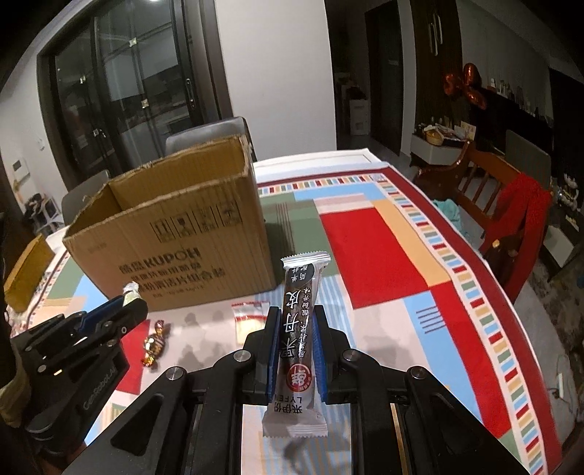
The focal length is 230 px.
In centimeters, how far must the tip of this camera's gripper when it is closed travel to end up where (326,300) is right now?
12.1

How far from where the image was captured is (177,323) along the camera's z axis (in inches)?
9.32

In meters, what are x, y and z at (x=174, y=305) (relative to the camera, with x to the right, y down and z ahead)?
(-0.150, 0.067, 0.246)

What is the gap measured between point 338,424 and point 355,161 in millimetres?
550

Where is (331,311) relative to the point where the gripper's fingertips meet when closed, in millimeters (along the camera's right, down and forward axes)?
(37, 28, 104)

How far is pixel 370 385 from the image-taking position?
0.198ft

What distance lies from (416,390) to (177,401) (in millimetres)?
77

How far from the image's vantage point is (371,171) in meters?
0.475

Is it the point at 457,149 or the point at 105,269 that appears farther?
the point at 457,149

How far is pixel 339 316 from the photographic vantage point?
0.748 feet

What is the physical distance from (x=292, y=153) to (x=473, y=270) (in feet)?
4.084

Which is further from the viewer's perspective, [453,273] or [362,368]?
[453,273]

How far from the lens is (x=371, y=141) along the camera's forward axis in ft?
9.276

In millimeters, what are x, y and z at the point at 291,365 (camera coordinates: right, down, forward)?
(-2, 53, 96)

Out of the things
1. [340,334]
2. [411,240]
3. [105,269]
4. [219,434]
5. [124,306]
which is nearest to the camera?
[219,434]

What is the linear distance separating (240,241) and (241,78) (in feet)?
3.943

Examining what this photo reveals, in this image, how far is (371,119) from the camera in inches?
110.89

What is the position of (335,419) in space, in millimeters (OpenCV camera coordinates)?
(35, 144, 152)

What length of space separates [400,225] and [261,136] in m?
1.128

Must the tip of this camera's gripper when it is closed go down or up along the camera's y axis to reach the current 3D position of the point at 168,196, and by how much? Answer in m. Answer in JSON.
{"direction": "up", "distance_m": 0.080}

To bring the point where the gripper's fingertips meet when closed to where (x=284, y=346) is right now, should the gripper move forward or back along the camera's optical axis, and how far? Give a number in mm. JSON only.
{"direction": "back", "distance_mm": 28}

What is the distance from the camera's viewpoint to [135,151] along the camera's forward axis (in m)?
1.183

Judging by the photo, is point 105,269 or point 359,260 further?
point 359,260

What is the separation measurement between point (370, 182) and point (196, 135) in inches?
27.65

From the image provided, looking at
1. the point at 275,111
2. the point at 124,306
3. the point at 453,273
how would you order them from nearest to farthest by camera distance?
1. the point at 124,306
2. the point at 453,273
3. the point at 275,111

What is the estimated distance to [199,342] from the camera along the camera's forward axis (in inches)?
8.57

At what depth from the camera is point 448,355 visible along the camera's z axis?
0.172m
